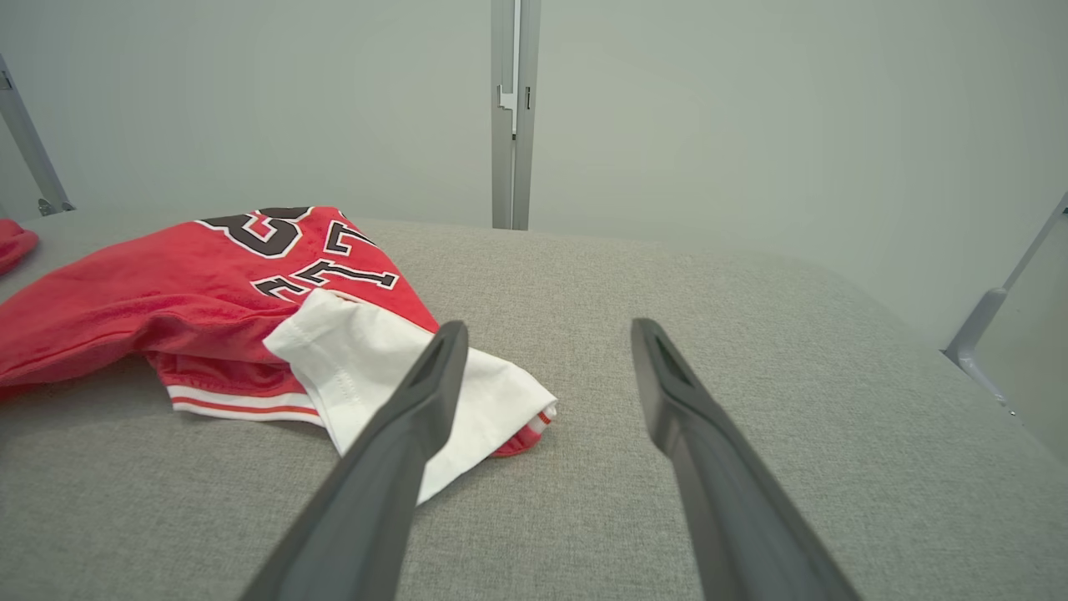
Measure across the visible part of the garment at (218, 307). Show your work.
Actual size ≈ 13.0 cm
Edges: (207, 414), (229, 216)
Apparent size = √((229 − 207)² + (414 − 216)²) = 199 px
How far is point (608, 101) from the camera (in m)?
0.680
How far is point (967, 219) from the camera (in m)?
0.732
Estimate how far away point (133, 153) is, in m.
0.766
